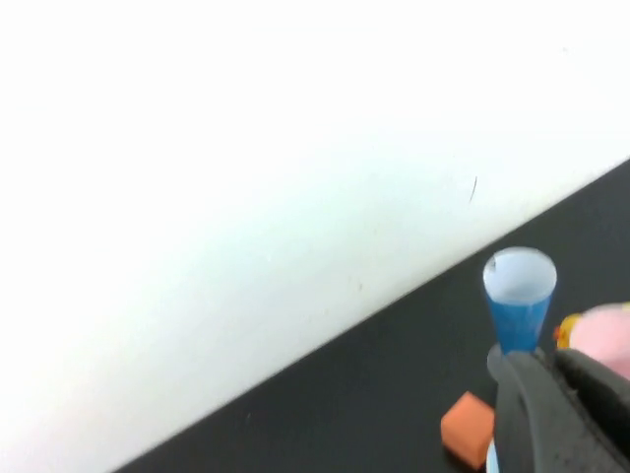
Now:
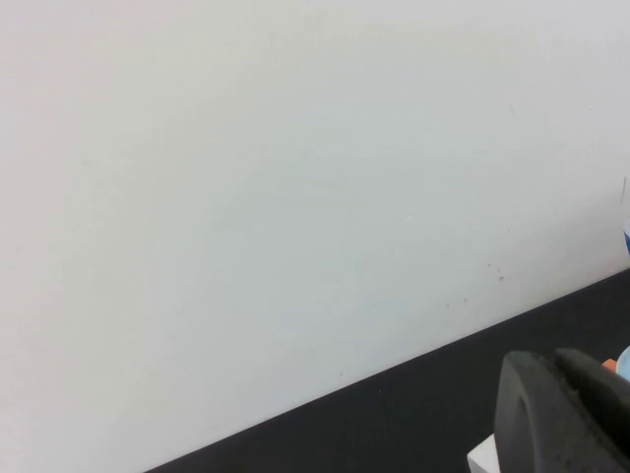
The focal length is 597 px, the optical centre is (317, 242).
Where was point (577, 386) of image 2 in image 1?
on the gripper
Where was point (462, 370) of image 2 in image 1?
[331, 386]
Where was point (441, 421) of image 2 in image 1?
[316, 455]
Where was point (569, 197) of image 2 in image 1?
[430, 204]
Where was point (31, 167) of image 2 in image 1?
out of view
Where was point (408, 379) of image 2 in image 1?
[278, 400]
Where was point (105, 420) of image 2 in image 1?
out of view
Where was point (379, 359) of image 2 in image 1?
[248, 380]
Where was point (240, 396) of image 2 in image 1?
[102, 450]
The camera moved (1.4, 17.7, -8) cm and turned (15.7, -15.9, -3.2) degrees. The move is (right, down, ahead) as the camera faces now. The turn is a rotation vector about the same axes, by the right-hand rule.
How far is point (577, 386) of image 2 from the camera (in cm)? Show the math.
Same point in image 1: it moves with the camera, so can't triangulate
Depth: about 10.0 cm
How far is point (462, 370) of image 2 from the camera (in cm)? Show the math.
Same point in image 1: (331, 386)
Lens distortion: small
With the camera's turn undone = (331, 386) rotated by (-15.7, 15.9, 3.2) degrees = (501, 596)
Shift in y = 596 - 370 = 226 px
Pixels from centre = 596 - 242 = 354 px
Depth = (focal length * move down - pixels from centre * move ahead) / shift = (597 * 17.7 - 354 * (-8)) / 226 = (10566.9 - (-2832)) / 226 = 13398.9 / 226 = 59.3 cm
